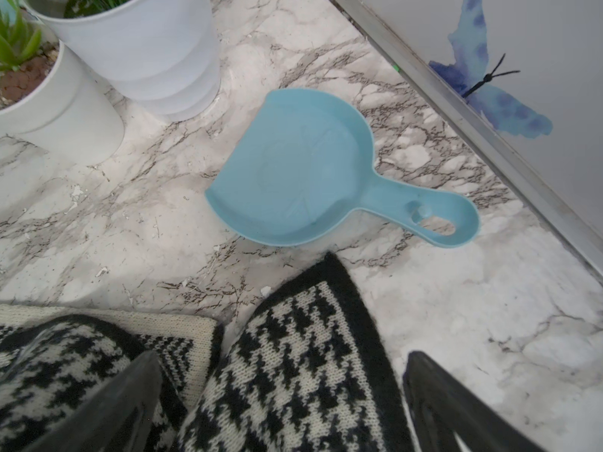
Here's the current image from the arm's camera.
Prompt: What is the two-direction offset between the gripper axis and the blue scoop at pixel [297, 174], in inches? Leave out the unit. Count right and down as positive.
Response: (0.7, -0.9)

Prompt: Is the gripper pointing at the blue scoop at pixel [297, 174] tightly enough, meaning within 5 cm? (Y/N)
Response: Y.

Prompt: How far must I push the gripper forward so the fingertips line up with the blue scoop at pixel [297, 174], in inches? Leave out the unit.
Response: 6.5

